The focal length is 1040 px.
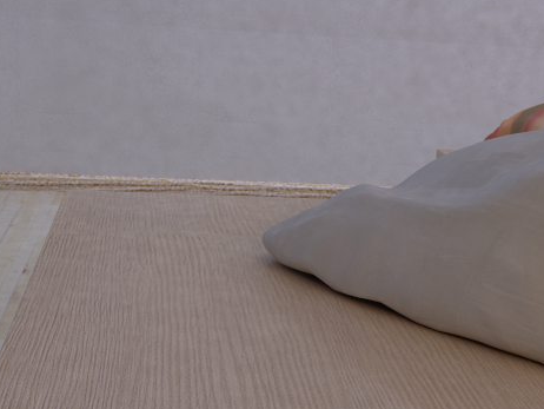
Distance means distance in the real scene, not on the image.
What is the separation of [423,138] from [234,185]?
1.88 ft

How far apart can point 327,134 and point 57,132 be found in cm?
77

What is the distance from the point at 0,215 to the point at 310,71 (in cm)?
94

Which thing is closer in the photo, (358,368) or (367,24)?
(358,368)

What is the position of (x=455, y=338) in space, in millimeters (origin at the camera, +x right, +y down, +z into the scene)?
(187, 136, 1067)

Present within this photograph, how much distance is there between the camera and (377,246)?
3.77 ft

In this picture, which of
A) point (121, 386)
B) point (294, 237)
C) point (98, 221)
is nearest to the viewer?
point (121, 386)

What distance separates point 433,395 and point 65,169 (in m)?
2.19

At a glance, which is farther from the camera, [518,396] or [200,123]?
[200,123]

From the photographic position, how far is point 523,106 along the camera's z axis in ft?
10.1

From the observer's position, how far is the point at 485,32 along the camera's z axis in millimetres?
3006

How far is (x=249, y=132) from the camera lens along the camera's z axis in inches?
118

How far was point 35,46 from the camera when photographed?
2884 mm

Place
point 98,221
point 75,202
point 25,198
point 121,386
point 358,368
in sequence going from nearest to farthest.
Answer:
1. point 121,386
2. point 358,368
3. point 98,221
4. point 75,202
5. point 25,198

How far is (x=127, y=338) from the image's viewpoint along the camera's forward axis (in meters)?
1.02

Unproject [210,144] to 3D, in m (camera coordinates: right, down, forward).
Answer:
(-0.18, -0.17, 3.00)

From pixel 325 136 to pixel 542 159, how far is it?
189 centimetres

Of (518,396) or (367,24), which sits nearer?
(518,396)

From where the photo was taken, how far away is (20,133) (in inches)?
116

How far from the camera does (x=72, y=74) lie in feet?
9.55

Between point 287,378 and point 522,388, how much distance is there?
0.70 ft

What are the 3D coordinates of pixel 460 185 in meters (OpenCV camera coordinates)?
(0.22, -0.02, 1.21)

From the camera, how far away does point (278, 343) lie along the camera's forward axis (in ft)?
3.37
